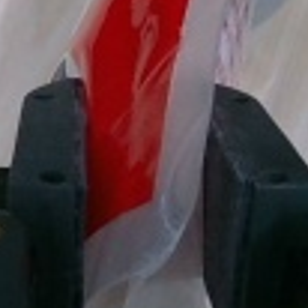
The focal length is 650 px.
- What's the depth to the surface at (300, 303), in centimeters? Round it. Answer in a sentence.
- The camera is separated from the surface at (300, 303) by 9 centimeters.
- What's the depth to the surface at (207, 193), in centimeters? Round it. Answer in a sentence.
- The camera is separated from the surface at (207, 193) by 10 centimeters.
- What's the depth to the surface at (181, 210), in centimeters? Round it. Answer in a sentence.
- The camera is separated from the surface at (181, 210) by 10 centimeters.
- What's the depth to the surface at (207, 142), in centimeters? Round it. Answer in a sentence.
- The camera is separated from the surface at (207, 142) by 10 centimeters.
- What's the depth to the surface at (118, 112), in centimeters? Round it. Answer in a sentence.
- The camera is separated from the surface at (118, 112) by 10 centimeters.
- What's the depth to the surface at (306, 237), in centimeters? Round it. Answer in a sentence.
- The camera is separated from the surface at (306, 237) by 9 centimeters.
